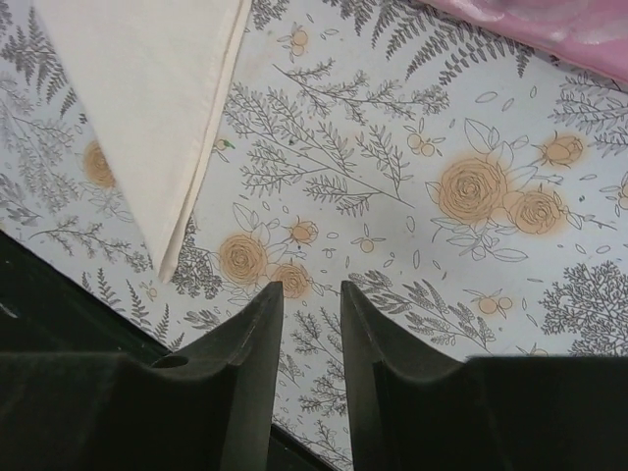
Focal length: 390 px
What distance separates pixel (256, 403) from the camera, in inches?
That's 3.3 in.
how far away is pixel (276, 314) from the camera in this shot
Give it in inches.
The depth is 4.8 in.
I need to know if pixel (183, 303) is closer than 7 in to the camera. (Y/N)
N.
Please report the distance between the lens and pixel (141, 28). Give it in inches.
Looks like 11.4 in.
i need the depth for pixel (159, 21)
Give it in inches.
The depth is 11.2 in.
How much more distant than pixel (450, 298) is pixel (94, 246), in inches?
Roughly 3.0 in farther from the camera.
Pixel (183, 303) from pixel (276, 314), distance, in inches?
About 8.8 in apart.
